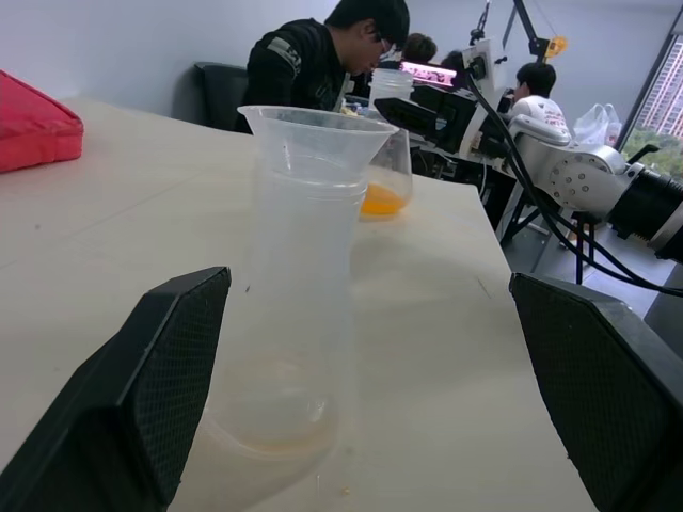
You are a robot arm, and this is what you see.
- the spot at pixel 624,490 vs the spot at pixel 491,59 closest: the spot at pixel 624,490
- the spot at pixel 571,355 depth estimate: 75 mm
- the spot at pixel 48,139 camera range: 419 mm
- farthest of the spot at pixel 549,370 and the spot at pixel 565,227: the spot at pixel 565,227
